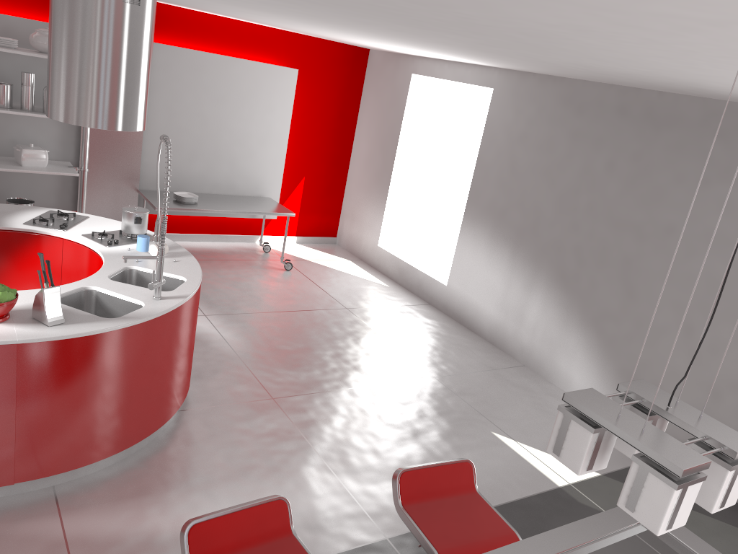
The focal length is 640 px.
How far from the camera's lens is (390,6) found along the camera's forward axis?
2675 mm

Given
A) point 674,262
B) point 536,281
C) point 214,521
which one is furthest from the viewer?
point 536,281

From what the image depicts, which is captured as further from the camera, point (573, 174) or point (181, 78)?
point (181, 78)

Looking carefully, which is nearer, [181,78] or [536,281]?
[536,281]

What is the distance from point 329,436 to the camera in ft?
14.0

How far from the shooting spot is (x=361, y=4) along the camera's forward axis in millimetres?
2848

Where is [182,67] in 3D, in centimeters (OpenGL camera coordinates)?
(-196, 221, -673)

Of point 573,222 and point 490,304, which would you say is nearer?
point 573,222

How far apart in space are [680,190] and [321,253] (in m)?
4.63

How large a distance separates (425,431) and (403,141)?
13.7 ft

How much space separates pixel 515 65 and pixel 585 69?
1.19m

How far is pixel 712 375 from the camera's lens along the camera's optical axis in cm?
457

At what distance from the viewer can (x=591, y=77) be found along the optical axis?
193 inches

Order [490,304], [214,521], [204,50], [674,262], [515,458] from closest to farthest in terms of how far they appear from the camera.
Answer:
[214,521]
[515,458]
[674,262]
[490,304]
[204,50]

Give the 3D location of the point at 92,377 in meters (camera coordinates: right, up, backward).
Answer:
(-1.40, -0.51, -3.24)

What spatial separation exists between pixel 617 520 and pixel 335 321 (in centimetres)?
414

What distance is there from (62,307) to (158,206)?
0.75m

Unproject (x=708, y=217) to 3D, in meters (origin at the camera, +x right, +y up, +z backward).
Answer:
(2.43, 0.43, -4.58)

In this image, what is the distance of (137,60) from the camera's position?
4196mm

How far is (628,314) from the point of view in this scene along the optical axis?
512cm

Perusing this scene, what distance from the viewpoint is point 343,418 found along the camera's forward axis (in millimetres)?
4529

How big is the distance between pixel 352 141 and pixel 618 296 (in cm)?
443

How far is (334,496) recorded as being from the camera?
3.68 meters
